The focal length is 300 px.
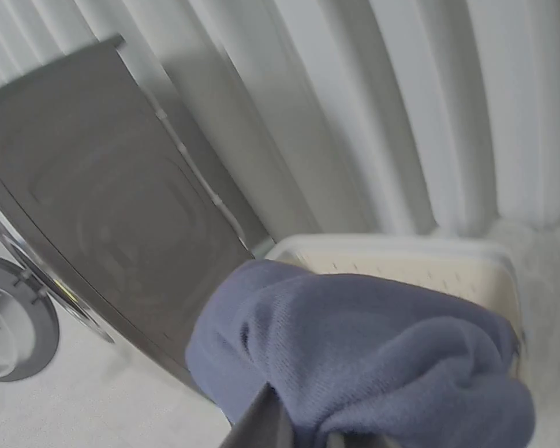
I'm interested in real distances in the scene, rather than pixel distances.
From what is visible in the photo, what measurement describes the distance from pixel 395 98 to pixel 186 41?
0.56 metres

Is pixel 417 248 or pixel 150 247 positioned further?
pixel 150 247

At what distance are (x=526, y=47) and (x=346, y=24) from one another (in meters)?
0.35

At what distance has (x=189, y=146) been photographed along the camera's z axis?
831 mm

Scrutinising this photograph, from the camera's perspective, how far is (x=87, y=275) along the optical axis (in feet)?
1.63

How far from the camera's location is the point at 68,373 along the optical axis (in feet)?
3.83

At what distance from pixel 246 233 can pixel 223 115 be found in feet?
1.23

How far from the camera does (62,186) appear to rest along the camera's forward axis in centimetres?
47.2

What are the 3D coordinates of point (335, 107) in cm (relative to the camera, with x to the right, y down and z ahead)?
(13.3, -28.5, 69.5)

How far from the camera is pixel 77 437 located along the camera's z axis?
83.1 cm

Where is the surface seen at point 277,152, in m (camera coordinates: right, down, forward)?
(-0.008, -0.199, 0.824)

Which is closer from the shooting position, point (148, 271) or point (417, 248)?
point (417, 248)

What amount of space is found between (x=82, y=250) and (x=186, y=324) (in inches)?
11.07

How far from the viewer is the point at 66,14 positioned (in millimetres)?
764

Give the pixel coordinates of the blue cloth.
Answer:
(370, 355)

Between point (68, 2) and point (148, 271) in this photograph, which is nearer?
point (148, 271)

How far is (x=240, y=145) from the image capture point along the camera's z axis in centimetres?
86.4

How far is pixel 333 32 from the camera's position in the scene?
0.52 meters
